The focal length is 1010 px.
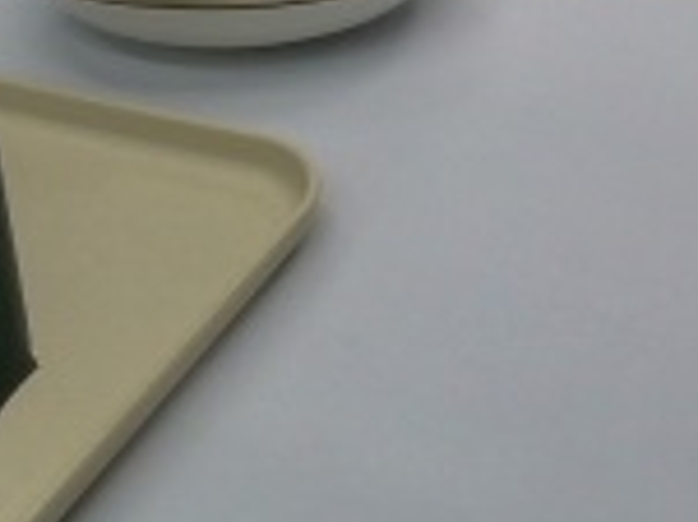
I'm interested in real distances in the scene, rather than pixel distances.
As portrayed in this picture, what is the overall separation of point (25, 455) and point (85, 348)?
33mm

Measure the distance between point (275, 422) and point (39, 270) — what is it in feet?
0.294

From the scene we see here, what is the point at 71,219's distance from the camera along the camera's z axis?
11.88 inches

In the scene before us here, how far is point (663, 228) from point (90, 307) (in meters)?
0.158

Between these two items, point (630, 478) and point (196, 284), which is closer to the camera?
point (630, 478)

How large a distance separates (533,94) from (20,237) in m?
0.176

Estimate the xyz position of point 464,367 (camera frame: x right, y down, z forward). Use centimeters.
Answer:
(2.9, 2.6, 24.4)

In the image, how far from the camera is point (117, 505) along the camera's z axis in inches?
8.70

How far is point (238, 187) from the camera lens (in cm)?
30.7

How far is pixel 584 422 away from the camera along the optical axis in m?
0.226

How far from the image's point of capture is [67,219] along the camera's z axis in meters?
0.302

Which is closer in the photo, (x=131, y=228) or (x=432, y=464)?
(x=432, y=464)

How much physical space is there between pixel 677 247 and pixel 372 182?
0.096 m

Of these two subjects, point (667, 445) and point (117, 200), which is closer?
point (667, 445)

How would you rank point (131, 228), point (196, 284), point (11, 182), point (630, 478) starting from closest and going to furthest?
point (630, 478), point (196, 284), point (131, 228), point (11, 182)

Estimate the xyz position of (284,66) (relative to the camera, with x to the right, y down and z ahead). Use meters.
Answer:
(-0.024, -0.074, 0.383)

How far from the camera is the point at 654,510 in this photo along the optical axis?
20.5 cm

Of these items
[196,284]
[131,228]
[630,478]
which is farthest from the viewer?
[131,228]

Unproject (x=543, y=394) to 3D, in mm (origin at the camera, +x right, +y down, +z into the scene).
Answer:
(46, 31, 234)

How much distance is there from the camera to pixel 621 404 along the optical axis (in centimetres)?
23.0

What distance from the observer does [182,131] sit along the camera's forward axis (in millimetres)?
324

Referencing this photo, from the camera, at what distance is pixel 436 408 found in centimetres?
23.4

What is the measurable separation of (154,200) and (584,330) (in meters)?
0.134
